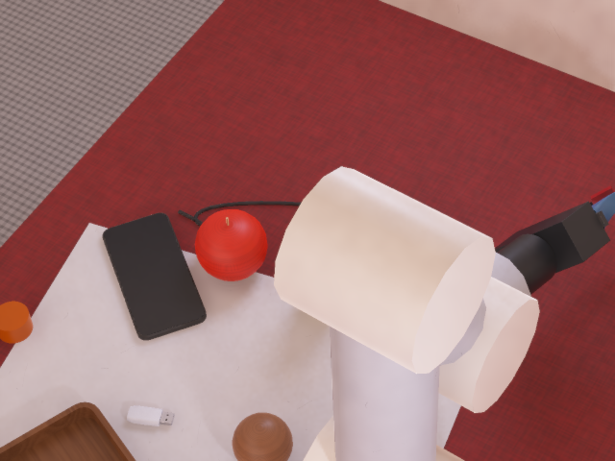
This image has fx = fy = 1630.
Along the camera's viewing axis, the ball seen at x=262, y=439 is 4.9 feet out.
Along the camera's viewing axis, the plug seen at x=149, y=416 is 5.2 feet out.
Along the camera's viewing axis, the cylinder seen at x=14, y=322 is 5.4 feet out.
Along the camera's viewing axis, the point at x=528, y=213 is 5.6 feet out.
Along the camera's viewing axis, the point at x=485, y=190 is 5.7 feet out.
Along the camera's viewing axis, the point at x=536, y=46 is 6.0 feet out.
